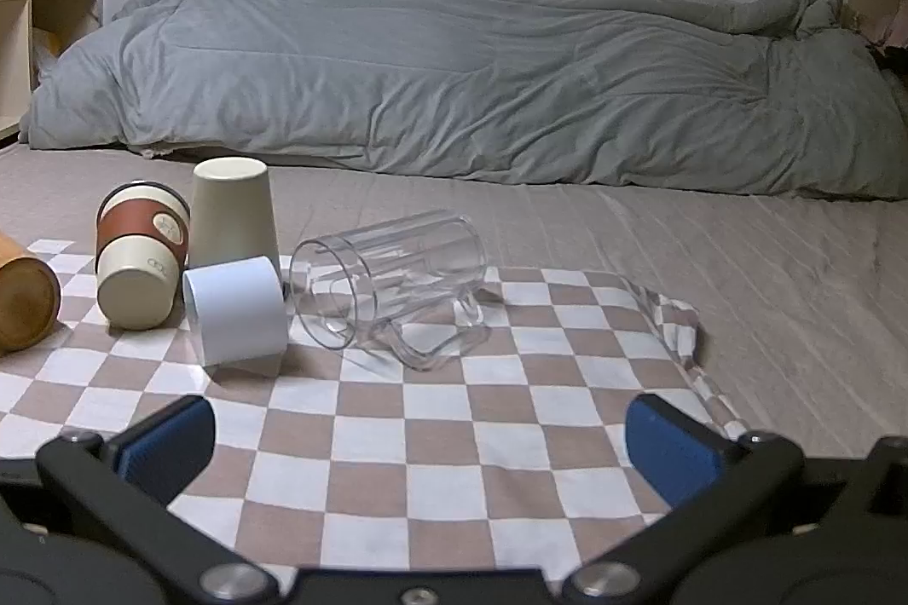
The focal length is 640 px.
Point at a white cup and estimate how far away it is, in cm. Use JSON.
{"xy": [234, 214], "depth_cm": 43.5}
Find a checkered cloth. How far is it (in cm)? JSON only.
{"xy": [494, 456], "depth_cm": 33.1}
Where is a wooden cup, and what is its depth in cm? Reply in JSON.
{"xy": [2, 287], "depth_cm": 35.1}
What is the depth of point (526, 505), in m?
0.296
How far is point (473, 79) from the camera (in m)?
1.117
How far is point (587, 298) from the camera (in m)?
0.515
